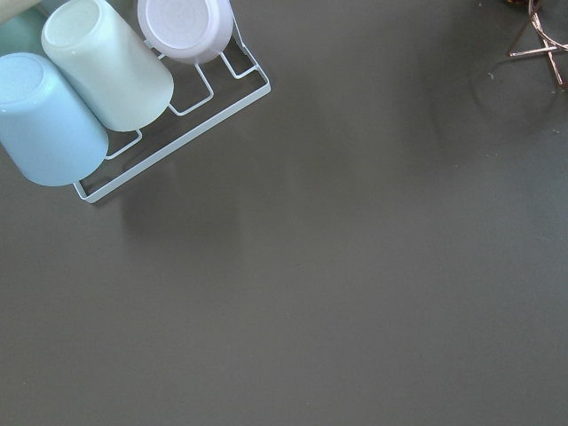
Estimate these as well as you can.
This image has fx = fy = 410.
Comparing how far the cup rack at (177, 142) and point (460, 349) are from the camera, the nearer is point (460, 349).
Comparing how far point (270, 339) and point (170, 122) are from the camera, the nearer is point (270, 339).
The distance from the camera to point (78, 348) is 15.6in.
